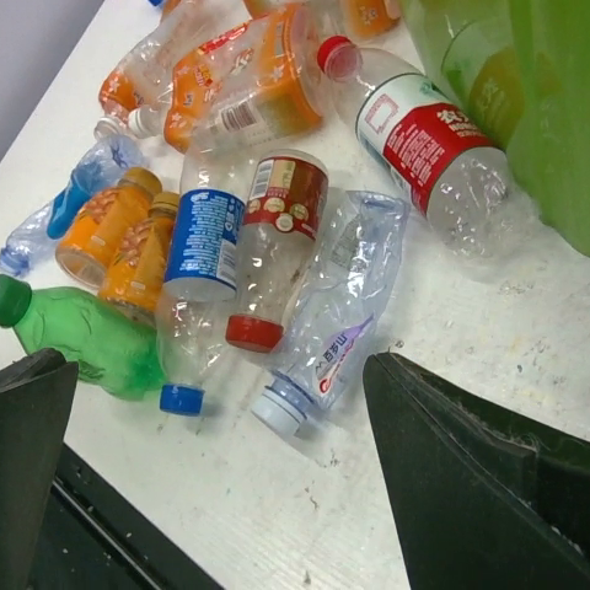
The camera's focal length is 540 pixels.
**If the green bottle at pixel (60, 320) were pushed farther away from the gripper in the camera view, which side of the gripper would it end up on, left or right?**
left

**In the horizontal range covered by the green bottle at pixel (60, 320) and the blue cap at pixel (180, 396), is the blue cap at pixel (180, 396) at the left or right end?**
right

**After exchanging the two side halves of this picture, would the right half contain the blue cap at pixel (180, 396)?**
yes

